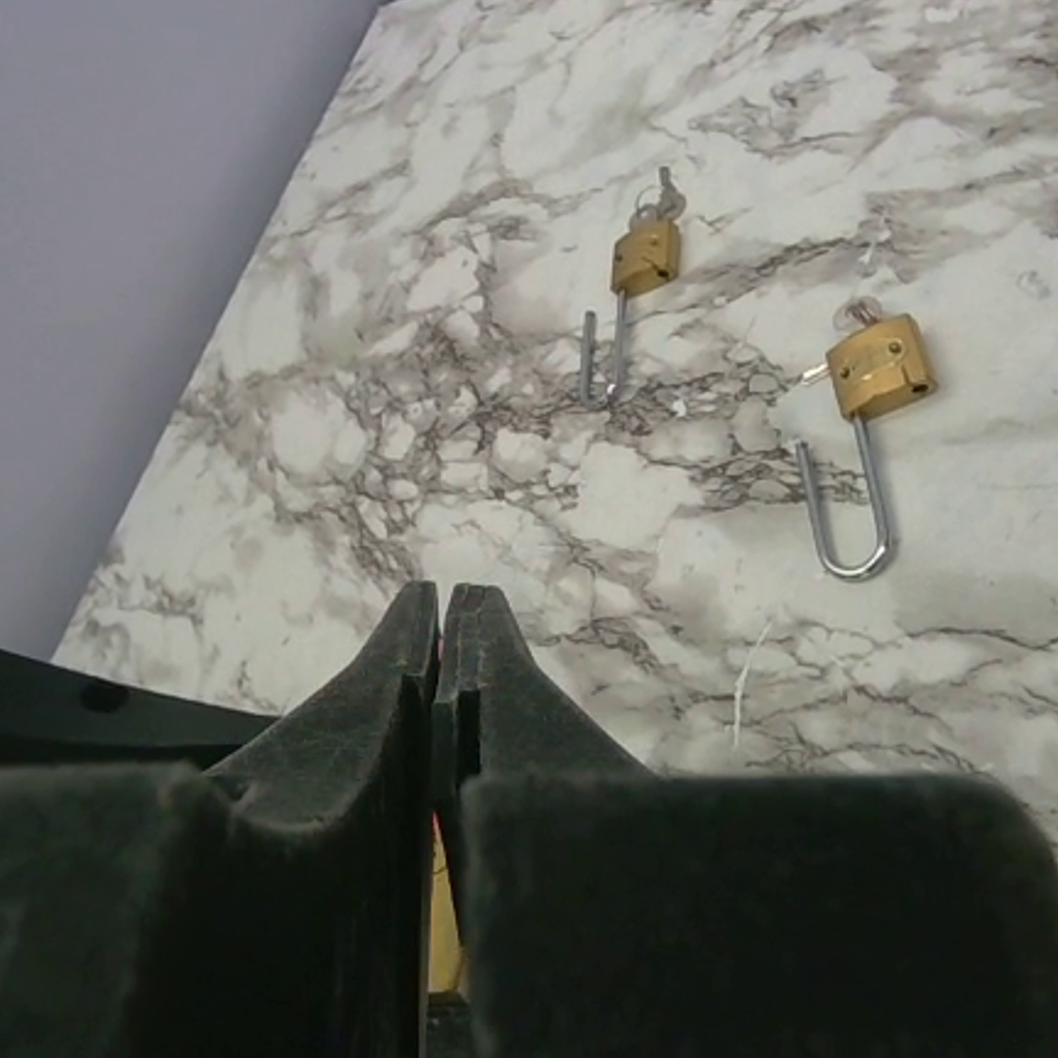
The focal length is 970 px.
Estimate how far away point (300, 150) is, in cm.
77.3
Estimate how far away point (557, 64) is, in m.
0.543
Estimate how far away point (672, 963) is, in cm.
3.1
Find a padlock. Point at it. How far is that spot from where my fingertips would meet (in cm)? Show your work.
Where the fingertips would meet: pixel (450, 603), depth ≈ 14.9 cm
Padlock: pixel (877, 368), depth ≈ 30.7 cm
Ahead = object depth − fingertip depth = 30.7 − 14.9 = 15.8 cm
Right of the fingertips ≈ 12.9 cm
Down from the fingertips ≈ -5.5 cm
Distance = √(ahead² + right² + down²) = √(15.8² + 12.9² + (-5.5)²) = 21.1 cm
